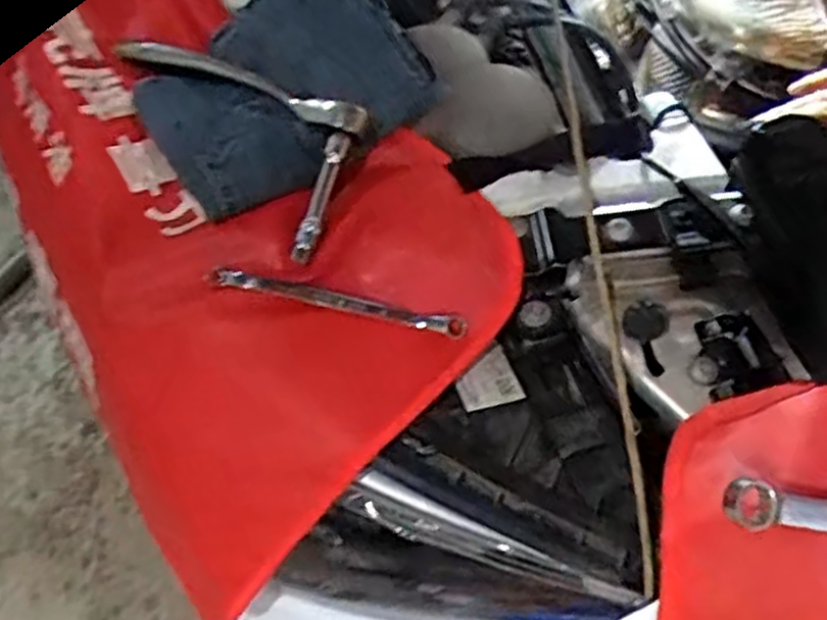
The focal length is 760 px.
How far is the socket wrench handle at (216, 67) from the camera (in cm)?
51.4
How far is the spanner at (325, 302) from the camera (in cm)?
49.6
